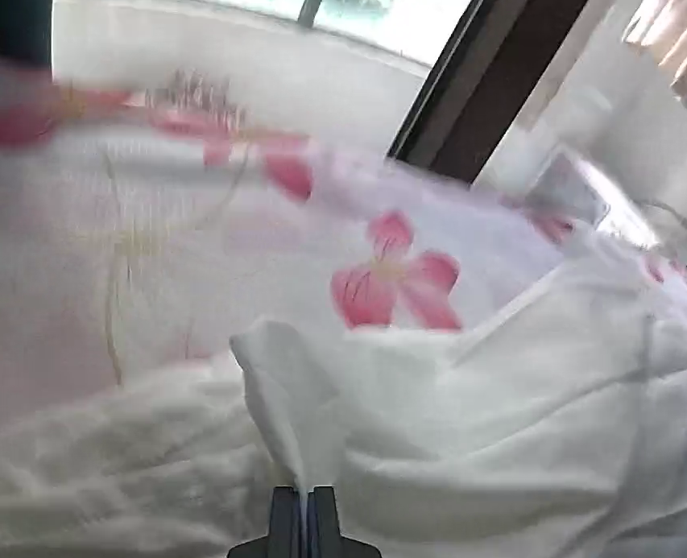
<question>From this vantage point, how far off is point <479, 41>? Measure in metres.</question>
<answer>Maybe 0.415 metres.</answer>
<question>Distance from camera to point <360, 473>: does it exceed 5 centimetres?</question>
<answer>Yes</answer>
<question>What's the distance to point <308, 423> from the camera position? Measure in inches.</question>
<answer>The camera is 5.2 inches from point <308, 423>.</answer>
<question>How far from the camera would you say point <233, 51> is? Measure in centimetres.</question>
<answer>It's about 156.6 centimetres away.</answer>
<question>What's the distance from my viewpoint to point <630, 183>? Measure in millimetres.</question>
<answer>That's 2097 millimetres.</answer>
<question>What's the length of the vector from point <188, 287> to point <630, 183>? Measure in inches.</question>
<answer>About 96.2 inches, straight-line.</answer>
